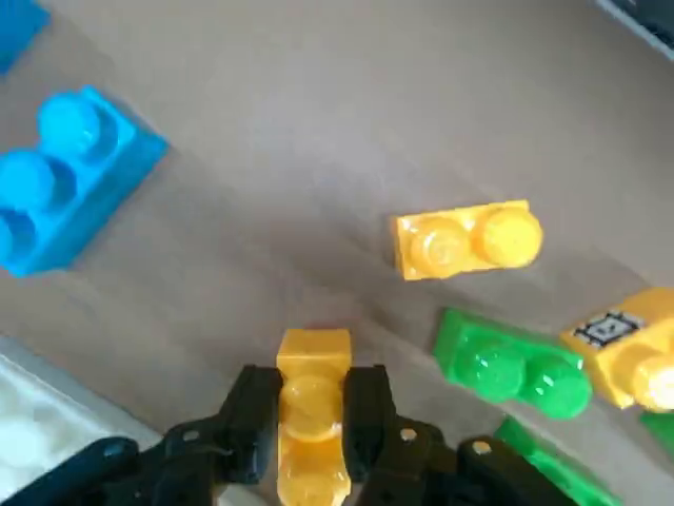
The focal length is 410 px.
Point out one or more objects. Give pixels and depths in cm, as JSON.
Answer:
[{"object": "blue brick", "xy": [63, 174], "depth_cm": 18.2}, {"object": "brown table", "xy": [284, 158], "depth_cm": 22.6}, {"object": "green brick", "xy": [514, 364], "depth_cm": 18.2}, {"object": "yellow block", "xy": [313, 421], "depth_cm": 13.5}]

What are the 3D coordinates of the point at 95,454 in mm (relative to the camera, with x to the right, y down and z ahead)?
(-55, 45, 91)

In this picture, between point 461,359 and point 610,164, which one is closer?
point 461,359

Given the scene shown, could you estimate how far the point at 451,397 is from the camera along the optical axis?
0.240m

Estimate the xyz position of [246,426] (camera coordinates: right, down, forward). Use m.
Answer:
(-0.024, 0.044, 0.106)

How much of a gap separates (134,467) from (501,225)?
15.5 centimetres

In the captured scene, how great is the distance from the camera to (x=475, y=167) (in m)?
0.226

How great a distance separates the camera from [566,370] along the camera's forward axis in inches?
7.26

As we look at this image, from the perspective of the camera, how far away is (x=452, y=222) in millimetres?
178

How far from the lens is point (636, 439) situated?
9.50 inches

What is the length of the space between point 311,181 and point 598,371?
0.179 metres

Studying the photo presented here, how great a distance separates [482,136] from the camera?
22.4 cm

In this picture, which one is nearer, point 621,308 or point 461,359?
point 461,359

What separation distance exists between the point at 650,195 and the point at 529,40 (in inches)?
4.33

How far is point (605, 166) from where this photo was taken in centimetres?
22.6

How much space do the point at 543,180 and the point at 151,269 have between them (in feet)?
0.749

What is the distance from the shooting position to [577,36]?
0.219 m

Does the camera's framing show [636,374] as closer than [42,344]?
Yes
